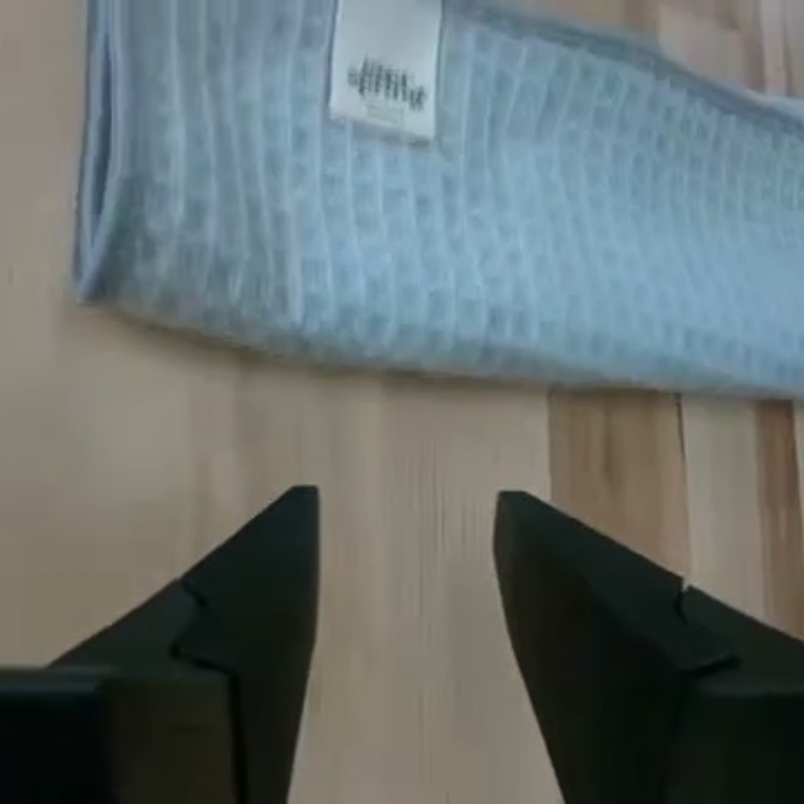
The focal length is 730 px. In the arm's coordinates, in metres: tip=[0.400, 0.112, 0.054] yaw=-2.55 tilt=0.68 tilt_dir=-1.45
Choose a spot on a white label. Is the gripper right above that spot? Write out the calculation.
White label: pixel (385, 65)
Going straight down, the gripper lands at: (327, 553)
Gap right in the picture ~ 0.004 m
Gap up in the picture ~ 0.100 m
Picture right, in the arm's axes = (cos(yaw), sin(yaw)) = (cos(-2.55), sin(-2.55)) = (-0.830, -0.558)
Picture up, in the arm's axes = (-sin(yaw), cos(yaw)) = (0.558, -0.830)
Move = gap right * picture right + gap up * picture up = 0.004 * (-0.830, -0.558) + 0.100 * (0.558, -0.830) = (0.052, -0.085) m
Goal = tip + move = (0.400, 0.112) + (0.052, -0.085) = (0.452, 0.027) m
Distance to move = sqrt(0.052**2 + (-0.085)**2) = 0.100 m
Lined up (within 0.02 m)? 0.100 >= 0.02, so no
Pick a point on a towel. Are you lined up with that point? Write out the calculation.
Towel: pixel (568, 213)
Going straight down, the gripper lands at: (327, 553)
Gap right in the picture ~ 0.053 m
Gap up in the picture ~ 0.077 m
Picture right, in the arm's axes = (cos(yaw), sin(yaw)) = (cos(-2.55), sin(-2.55)) = (-0.830, -0.558)
Picture up, in the arm's axes = (-sin(yaw), cos(yaw)) = (0.558, -0.830)
Move = gap right * picture right + gap up * picture up = 0.053 * (-0.830, -0.558) + 0.077 * (0.558, -0.830) = (-0.001, -0.093) m
Goal = tip + move = (0.400, 0.112) + (-0.001, -0.093) = (0.399, 0.019) m
Distance to move = sqrt((-0.001)**2 + (-0.093)**2) = 0.093 m
Lined up (within 0.02 m)? 0.093 >= 0.02, so no
